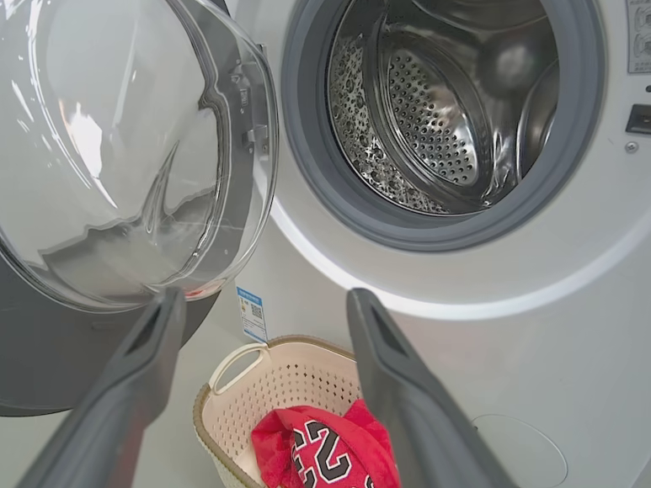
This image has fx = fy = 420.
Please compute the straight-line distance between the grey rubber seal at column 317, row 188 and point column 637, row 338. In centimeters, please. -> 33.6 centimeters.
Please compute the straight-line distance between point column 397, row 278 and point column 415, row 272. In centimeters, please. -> 2.5 centimeters.
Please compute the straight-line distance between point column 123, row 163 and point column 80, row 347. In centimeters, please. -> 14.8 centimeters.
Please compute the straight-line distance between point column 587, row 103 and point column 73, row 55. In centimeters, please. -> 35.6 centimeters.
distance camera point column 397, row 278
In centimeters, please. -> 51.6 centimeters.
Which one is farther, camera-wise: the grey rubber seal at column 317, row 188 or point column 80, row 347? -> The grey rubber seal at column 317, row 188.
